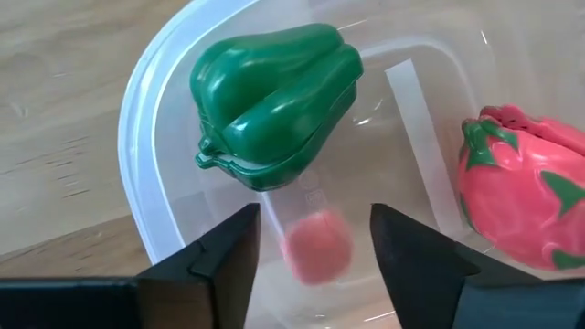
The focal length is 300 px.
What is the vector from the point where the gripper's fingertips close together to the green toy pepper? Camera axes: x right, y down, z forward. Unit: cm.
(-1.6, -3.7, -2.8)
